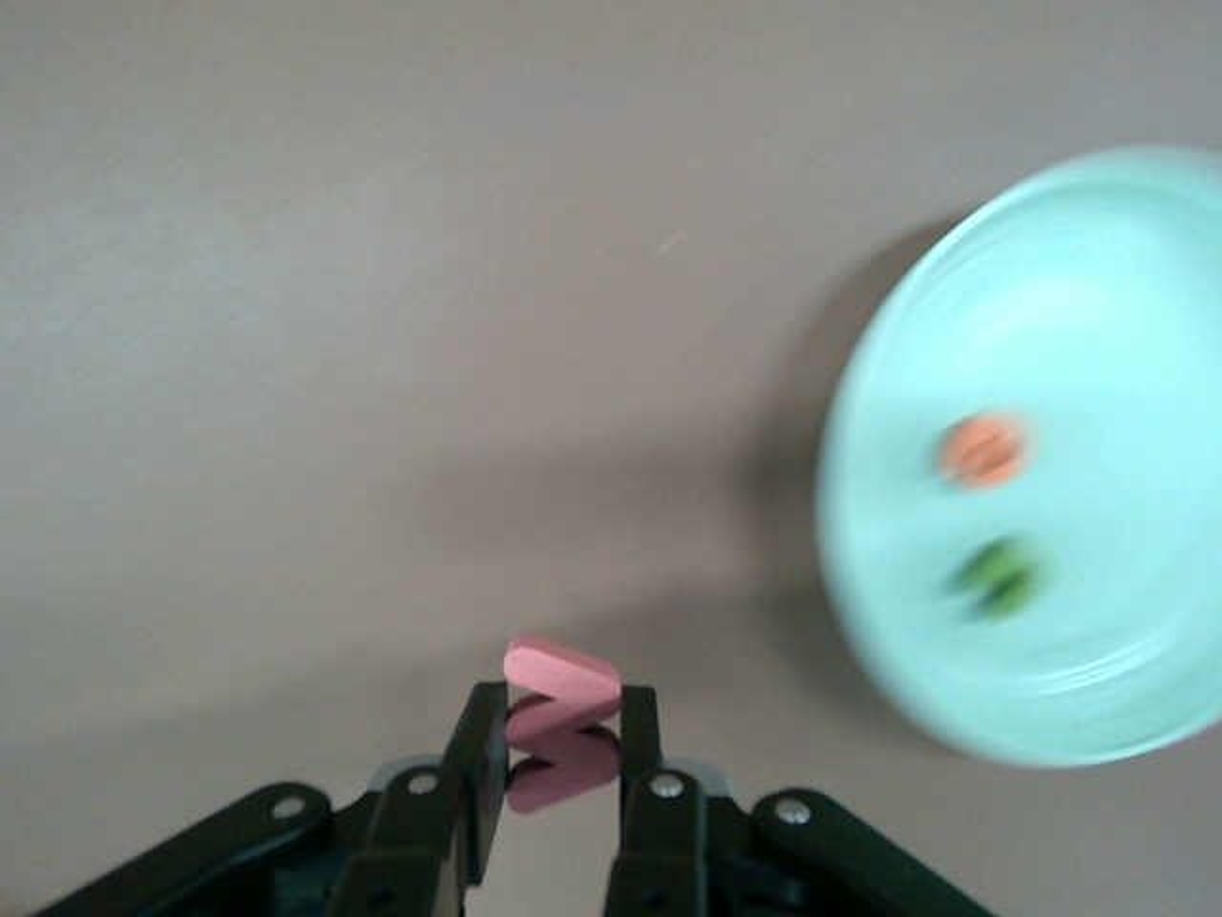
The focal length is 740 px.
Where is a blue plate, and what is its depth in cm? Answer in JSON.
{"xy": [1066, 310], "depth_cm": 25.3}
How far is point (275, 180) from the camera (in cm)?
21.9
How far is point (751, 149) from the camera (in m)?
0.237
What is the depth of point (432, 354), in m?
0.231
